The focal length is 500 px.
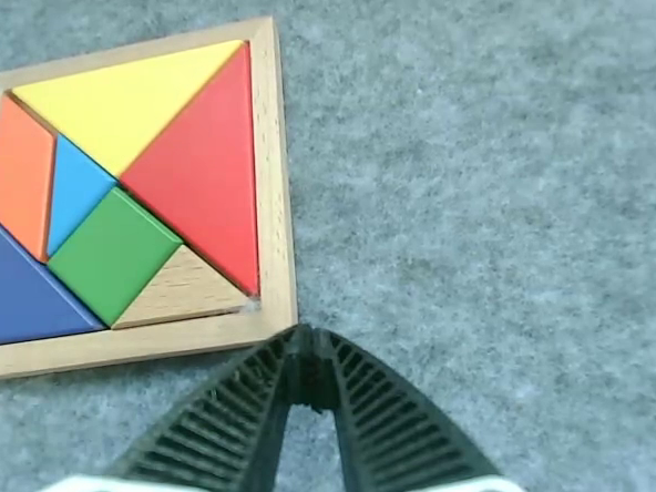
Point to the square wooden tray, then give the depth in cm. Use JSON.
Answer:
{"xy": [275, 177], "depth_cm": 16.0}

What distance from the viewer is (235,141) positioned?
16.6 centimetres

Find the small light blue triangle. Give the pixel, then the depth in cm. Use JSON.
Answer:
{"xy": [75, 188], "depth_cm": 17.3}

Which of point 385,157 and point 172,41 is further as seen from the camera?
point 172,41

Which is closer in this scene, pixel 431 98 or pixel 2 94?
pixel 431 98

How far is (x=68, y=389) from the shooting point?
0.161 meters

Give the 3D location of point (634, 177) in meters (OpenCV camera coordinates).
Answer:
(0.090, -0.020, 0.144)

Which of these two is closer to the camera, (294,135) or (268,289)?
(268,289)

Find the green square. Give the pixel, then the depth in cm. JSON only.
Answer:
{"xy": [112, 255], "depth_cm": 16.2}

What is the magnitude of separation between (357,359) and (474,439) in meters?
0.047

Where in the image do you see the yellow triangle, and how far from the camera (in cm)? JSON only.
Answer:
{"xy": [127, 101], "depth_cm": 18.0}

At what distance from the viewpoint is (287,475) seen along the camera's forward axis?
138 millimetres

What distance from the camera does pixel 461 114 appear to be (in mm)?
162

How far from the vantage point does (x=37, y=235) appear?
17.1 centimetres

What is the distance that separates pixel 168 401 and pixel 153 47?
12.6 centimetres

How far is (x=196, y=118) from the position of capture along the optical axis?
0.172m

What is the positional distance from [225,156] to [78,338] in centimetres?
7.2

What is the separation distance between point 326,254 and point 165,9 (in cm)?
12.6

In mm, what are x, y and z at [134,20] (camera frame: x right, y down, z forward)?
(-78, -91, 205)

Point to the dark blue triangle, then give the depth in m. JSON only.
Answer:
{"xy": [17, 293], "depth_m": 0.166}

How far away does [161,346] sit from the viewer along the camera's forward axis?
0.151 m

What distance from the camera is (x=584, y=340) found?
13.4 cm

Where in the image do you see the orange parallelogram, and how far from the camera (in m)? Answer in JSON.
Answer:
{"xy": [19, 177], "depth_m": 0.180}
